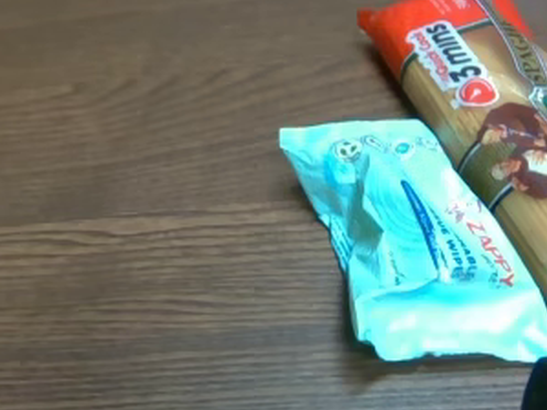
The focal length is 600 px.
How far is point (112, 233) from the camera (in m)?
0.304
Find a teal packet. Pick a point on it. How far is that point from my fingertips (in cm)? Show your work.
Where the fingertips would meet: at (192, 392), depth: about 9.5 cm
Teal packet: at (445, 295), depth: about 23.4 cm
Forward = object depth - fingertip depth = 23.4 - 9.5 = 13.9 cm
Right of the fingertips: about 9.9 cm
Down from the fingertips: about 1.1 cm
Straight-line distance = sqrt(forward^2 + right^2 + down^2) = sqrt(13.9^2 + 9.9^2 + 1.1^2) = 17.1 cm
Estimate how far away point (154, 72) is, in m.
0.401
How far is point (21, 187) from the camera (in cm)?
33.5
